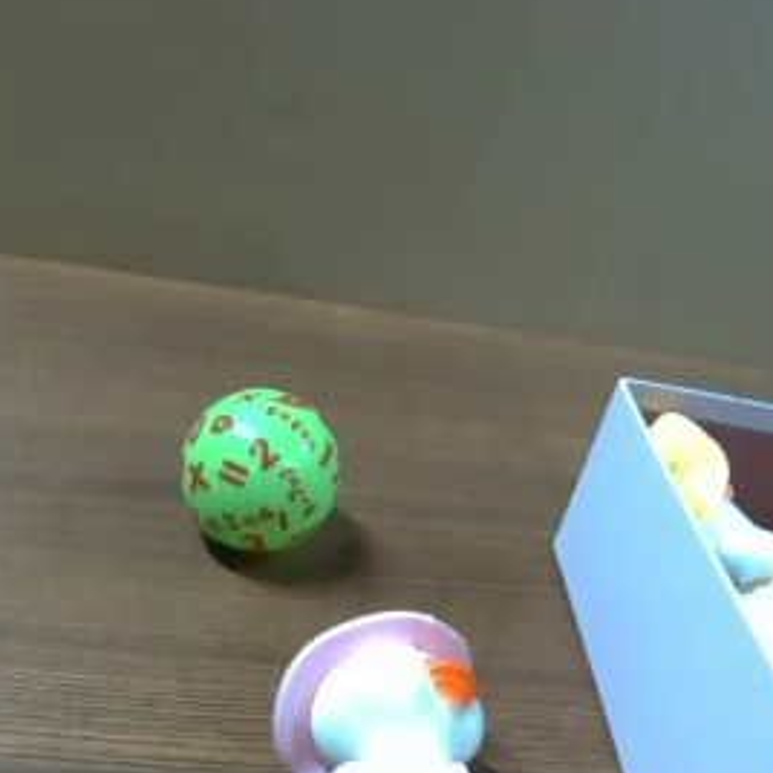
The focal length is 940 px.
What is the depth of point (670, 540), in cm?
32.9
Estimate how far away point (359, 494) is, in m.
0.44
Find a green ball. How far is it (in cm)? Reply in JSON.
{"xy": [263, 471], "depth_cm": 35.3}
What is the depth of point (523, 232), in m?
0.61
